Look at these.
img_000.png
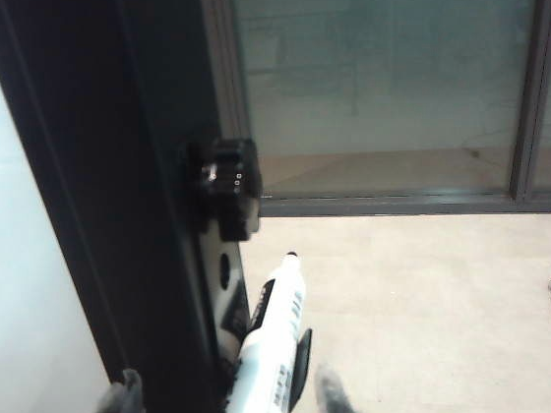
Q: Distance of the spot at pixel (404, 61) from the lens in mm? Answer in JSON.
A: {"result_mm": 1548}
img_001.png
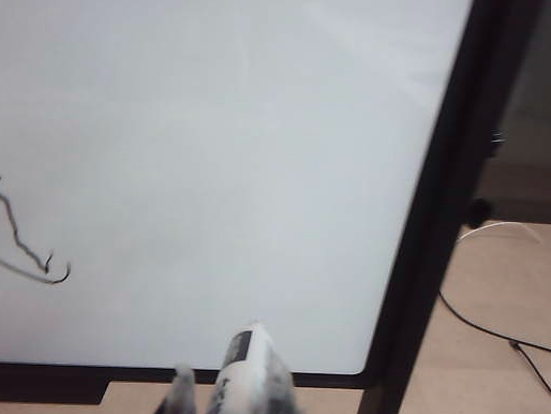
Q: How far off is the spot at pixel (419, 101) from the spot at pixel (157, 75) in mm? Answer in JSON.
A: {"result_mm": 169}
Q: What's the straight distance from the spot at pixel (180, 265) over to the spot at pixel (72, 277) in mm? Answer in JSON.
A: {"result_mm": 82}
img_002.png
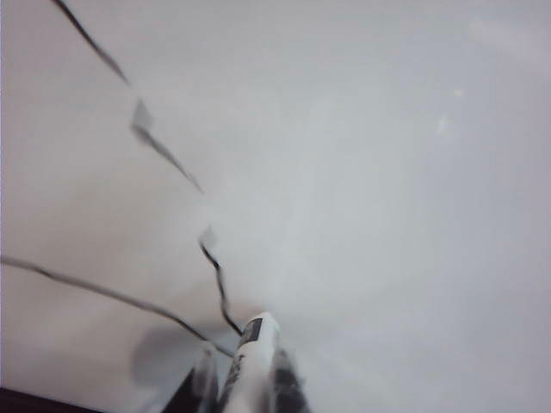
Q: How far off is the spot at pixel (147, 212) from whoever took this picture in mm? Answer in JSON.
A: {"result_mm": 187}
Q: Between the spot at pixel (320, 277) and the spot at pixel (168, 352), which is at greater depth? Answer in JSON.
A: {"result": "spot at pixel (168, 352)"}
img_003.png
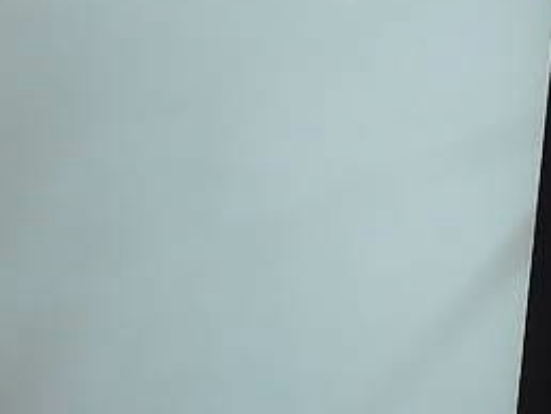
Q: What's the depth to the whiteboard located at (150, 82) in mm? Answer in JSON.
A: {"result_mm": 348}
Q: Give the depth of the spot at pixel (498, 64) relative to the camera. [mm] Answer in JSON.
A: {"result_mm": 337}
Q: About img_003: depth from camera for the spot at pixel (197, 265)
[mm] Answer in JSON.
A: {"result_mm": 386}
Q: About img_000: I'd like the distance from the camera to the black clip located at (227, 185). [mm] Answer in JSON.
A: {"result_mm": 86}
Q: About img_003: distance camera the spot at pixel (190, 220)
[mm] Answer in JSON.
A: {"result_mm": 375}
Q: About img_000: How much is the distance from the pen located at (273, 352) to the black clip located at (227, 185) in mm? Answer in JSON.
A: {"result_mm": 44}
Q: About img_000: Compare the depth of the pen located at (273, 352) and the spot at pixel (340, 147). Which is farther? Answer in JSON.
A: {"result": "spot at pixel (340, 147)"}
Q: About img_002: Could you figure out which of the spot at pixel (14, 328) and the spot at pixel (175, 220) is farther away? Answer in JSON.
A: {"result": "spot at pixel (14, 328)"}
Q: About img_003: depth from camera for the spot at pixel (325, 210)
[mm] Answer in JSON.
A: {"result_mm": 370}
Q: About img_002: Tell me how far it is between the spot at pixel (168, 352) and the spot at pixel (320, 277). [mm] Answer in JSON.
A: {"result_mm": 100}
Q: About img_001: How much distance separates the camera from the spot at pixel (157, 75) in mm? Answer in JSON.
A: {"result_mm": 302}
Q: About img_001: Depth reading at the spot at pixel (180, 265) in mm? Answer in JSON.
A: {"result_mm": 372}
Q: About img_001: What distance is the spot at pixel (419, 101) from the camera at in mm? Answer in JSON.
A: {"result_mm": 318}
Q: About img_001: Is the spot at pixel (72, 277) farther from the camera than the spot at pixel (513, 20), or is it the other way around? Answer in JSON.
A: {"result": "spot at pixel (72, 277)"}
